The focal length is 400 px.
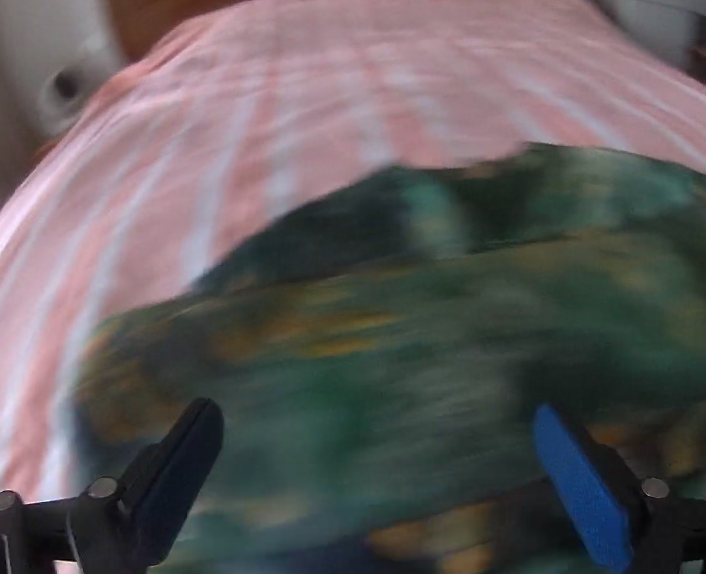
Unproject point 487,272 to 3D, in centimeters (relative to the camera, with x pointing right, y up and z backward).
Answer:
(7.4, 0.8, -21.3)

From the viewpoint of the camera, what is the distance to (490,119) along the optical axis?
1.479 ft

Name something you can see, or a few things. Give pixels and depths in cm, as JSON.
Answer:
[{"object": "jacket", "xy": [510, 348], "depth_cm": 17.2}, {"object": "striped bed", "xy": [315, 75], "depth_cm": 67.9}]

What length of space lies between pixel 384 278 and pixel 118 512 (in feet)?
0.591

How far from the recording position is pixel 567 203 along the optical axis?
0.903ft

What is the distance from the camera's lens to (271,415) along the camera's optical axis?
16.8cm

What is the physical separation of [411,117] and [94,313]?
1.388 feet

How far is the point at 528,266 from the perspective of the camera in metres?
0.213

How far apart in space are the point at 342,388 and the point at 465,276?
0.304 feet

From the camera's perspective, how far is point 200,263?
332 mm

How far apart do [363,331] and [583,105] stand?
494 millimetres

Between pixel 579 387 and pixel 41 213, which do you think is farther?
pixel 41 213

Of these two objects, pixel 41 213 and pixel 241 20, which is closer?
pixel 41 213

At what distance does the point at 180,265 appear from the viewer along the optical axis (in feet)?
1.100

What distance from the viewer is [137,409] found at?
0.180m

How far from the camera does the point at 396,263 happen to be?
0.824 feet

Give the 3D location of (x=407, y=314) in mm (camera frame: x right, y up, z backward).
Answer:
(27, -14, -197)

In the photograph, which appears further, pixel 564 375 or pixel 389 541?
pixel 564 375
